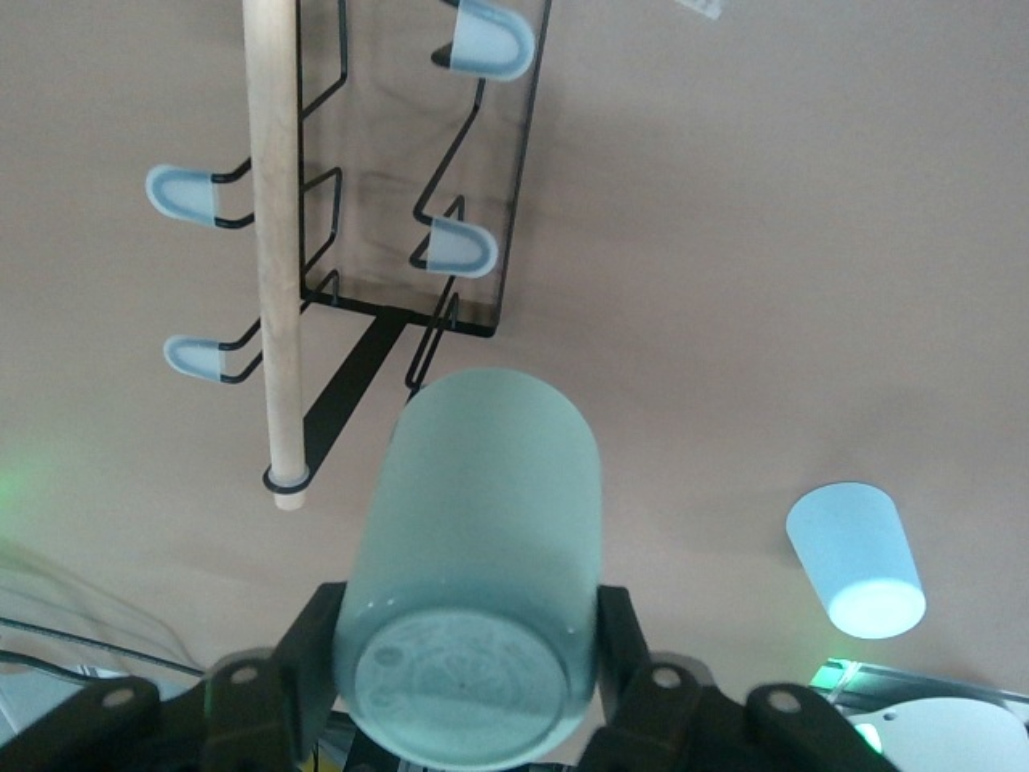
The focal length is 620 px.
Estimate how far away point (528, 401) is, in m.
0.184
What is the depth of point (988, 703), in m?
0.532
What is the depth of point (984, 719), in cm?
52.3
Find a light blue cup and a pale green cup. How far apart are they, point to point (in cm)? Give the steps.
Light blue cup: at (859, 560), depth: about 39.1 cm
Pale green cup: at (484, 531), depth: about 13.3 cm
Offset in the image plane: about 23.6 cm
Depth offset = 39.1 - 13.3 = 25.8 cm
Distance = sqrt(offset in the image plane^2 + depth offset^2) = sqrt(23.6^2 + 25.8^2) = 35.0 cm
